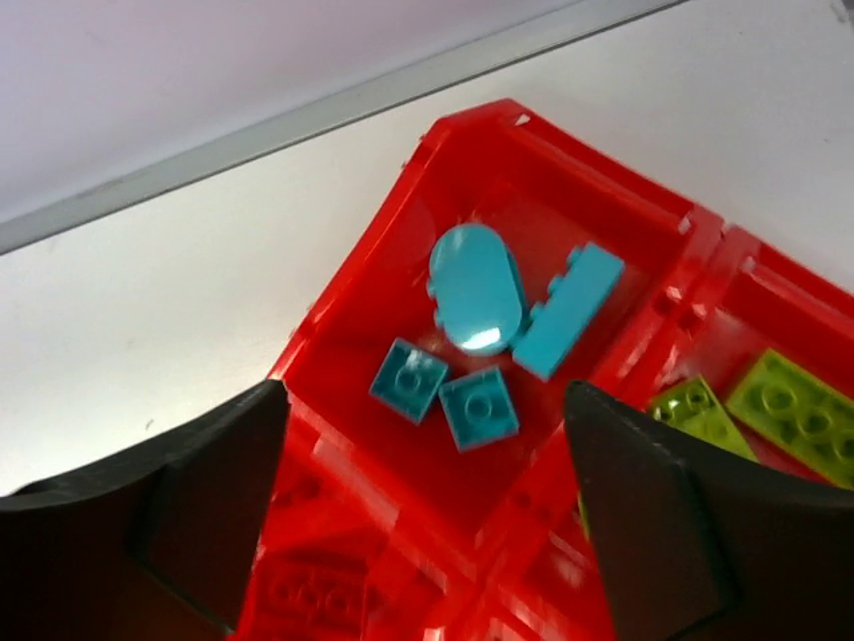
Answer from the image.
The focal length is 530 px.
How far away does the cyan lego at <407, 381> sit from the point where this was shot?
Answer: 10.6 inches
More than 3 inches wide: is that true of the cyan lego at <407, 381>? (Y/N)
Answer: N
